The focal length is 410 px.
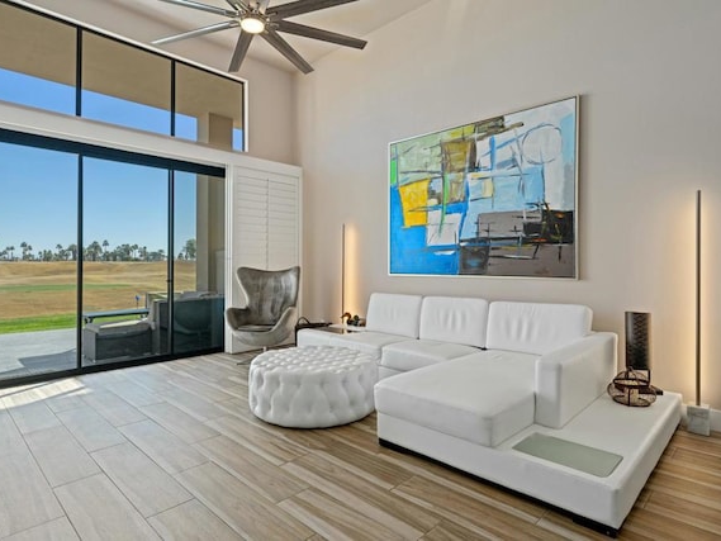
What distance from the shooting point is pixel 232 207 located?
5.20 metres

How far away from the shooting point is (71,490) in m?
2.05

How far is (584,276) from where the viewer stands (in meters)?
3.43

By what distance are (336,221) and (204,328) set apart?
2.22m

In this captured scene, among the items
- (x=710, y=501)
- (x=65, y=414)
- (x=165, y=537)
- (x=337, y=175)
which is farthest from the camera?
(x=337, y=175)

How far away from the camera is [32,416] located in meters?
3.04

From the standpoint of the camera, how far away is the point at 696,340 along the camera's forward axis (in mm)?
2875

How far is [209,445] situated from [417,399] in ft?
4.47

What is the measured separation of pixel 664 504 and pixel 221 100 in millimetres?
5875

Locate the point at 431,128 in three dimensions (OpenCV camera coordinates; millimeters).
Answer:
(758, -1523, 4448)

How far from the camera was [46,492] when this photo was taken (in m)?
2.04

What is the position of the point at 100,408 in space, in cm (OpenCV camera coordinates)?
(-207, 110, 323)

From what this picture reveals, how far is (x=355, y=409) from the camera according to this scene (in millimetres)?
2990

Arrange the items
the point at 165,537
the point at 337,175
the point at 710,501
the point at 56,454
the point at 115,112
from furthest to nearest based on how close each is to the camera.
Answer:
the point at 337,175 → the point at 115,112 → the point at 56,454 → the point at 710,501 → the point at 165,537

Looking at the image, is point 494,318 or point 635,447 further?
point 494,318

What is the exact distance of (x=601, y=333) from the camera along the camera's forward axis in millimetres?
3054

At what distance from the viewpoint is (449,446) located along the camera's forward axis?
2.26 meters

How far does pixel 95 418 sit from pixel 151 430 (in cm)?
55

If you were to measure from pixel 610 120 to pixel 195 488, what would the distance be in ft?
12.5

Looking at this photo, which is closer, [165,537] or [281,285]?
[165,537]

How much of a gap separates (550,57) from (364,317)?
3289mm

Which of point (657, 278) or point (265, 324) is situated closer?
point (657, 278)

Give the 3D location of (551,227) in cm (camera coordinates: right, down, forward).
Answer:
(163, -37, 356)
